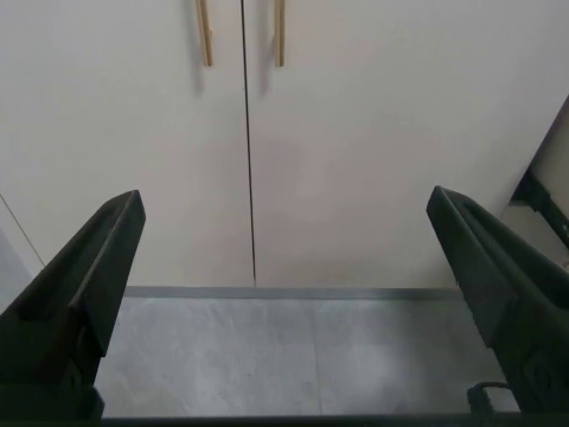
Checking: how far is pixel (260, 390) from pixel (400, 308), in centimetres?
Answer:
38.0
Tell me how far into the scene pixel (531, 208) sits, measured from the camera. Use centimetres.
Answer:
65.6
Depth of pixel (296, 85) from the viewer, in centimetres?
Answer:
51.7
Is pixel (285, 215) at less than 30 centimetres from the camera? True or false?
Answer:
False
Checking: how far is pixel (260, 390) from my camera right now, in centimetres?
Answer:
75.9
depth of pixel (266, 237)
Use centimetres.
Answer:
71.2
